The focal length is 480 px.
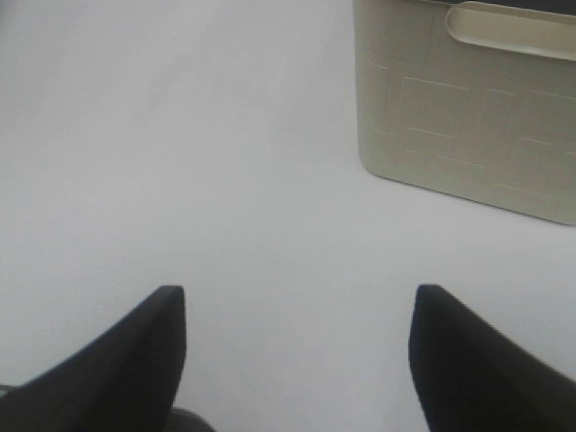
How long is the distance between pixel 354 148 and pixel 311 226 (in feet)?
0.352

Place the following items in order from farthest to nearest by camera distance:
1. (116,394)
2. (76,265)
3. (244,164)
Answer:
(244,164)
(76,265)
(116,394)

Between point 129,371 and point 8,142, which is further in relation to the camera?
point 8,142

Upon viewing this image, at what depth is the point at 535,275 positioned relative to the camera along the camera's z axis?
1.267 feet

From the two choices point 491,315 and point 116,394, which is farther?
point 491,315

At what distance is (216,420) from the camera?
0.339 m

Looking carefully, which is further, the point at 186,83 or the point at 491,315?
the point at 186,83

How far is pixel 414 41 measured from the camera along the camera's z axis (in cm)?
31.5

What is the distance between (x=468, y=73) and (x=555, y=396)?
0.285 meters

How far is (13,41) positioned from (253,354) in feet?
1.839

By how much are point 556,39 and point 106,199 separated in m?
0.392

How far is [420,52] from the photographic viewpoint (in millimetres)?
320

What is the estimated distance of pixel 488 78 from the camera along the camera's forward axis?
1.035 feet

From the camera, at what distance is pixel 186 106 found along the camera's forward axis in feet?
1.800

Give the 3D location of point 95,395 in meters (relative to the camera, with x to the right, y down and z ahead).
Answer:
(-0.028, 0.026, 0.073)

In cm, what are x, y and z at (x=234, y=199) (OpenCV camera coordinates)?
(-5.0, -1.6, 46.0)

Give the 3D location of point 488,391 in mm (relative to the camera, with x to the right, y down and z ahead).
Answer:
(32, 28, 80)

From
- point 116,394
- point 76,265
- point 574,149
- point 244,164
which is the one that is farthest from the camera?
point 244,164

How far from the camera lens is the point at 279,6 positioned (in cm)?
67.2

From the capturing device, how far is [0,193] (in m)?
0.487

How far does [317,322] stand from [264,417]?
0.252ft

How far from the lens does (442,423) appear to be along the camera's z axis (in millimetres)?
102

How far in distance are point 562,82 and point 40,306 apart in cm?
41.6
